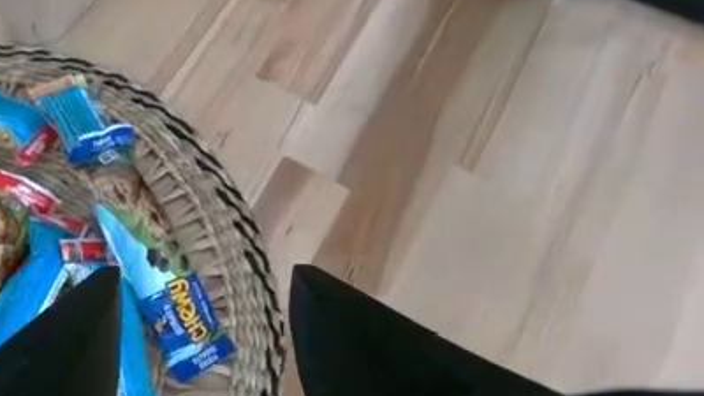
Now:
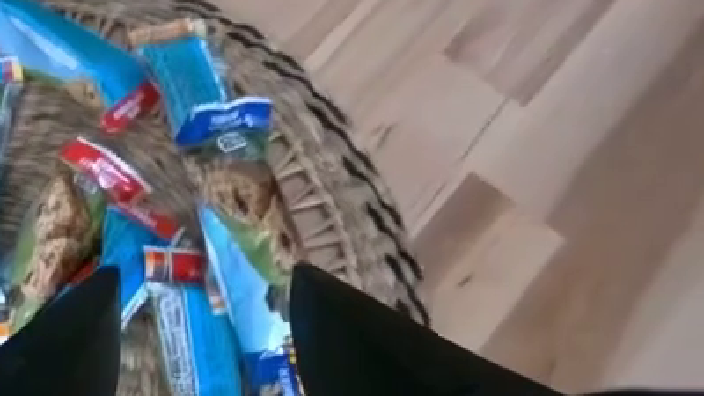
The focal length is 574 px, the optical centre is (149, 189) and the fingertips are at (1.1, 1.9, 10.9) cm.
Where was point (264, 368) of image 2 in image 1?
[155, 307]
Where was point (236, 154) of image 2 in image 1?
[113, 164]
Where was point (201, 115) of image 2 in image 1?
[85, 141]
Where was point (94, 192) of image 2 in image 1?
[18, 209]
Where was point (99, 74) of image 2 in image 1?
[10, 124]
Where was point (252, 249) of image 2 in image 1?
[133, 227]
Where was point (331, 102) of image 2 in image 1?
[182, 121]
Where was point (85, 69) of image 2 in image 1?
out of view
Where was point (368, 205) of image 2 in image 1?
[217, 188]
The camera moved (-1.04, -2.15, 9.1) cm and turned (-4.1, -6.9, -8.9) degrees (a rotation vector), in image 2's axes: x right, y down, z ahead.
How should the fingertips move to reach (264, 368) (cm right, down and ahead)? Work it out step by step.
Match in image 1: (155, 307)
Lens distortion: small
Without the rotation = (155, 307) rotated by (4.1, 6.9, 8.9) degrees = (209, 270)
Shift in y = 270 - 368 = -98 px
Pixels from centre = 270 - 189 = 81 px
Depth = (focal length * move down - pixels from centre * move ahead) / shift = (574 * (-2.15) - 81 * 9.1) / (-98) = (-1234.1 - 737.1) / (-98) = -1971.2 / (-98) = 20.1 cm
Right of the camera = (x - centre x) * depth / focal length = (264 - 149) * 20.1 / 574 = 4.0 cm
Down from the camera = (y - centre y) * depth / focal length = (368 - 189) * 20.1 / 574 = 6.3 cm
From the fingertips = (right, down, depth) - fingertips = (4.0, 6.3, 20.1) - (1.1, 1.9, 10.9) = (2.9, 4.4, 9.2) cm
Would the fingertips close on that exact spot? no
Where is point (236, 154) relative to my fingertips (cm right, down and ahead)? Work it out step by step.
Match in image 1: (113, 164)
Lens distortion: small
Without the rotation = (113, 164) rotated by (4.1, 6.9, 8.9) degrees = (189, 123)
Shift in x = 189 - 236 = -47 px
Pixels from centre = 189 - 149 = 40 px
Depth = (focal length * move right - pixels from centre * move ahead) / shift = (574 * (-1.04) - 40 * 9.1) / (-47) = (-596.96 - 364) / (-47) = -960.96 / (-47) = 20.4 cm
Right of the camera = (x - centre x) * depth / focal length = (236 - 149) * 20.4 / 574 = 3.1 cm
Down from the camera = (y - centre y) * depth / focal length = (154 - 189) * 20.4 / 574 = -1.2 cm
From the fingertips = (right, down, depth) - fingertips = (3.1, -1.2, 20.4) - (1.1, 1.9, 10.9) = (2.0, -3.1, 9.5) cm
Would the fingertips close on that exact spot? no
